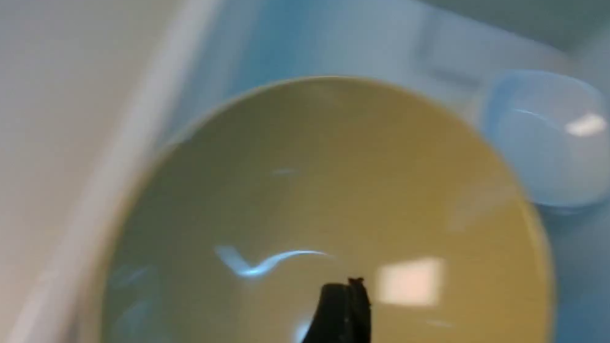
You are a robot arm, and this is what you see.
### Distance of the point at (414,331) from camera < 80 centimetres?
Yes

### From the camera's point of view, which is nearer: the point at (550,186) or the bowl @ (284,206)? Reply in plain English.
the bowl @ (284,206)

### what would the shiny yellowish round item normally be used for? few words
Holding or serving food

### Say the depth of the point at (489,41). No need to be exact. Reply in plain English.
57 centimetres, roughly.

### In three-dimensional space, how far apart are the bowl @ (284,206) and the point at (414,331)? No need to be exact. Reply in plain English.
I get 11 centimetres.

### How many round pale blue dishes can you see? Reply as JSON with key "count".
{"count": 1}

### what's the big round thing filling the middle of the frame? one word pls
Bowl

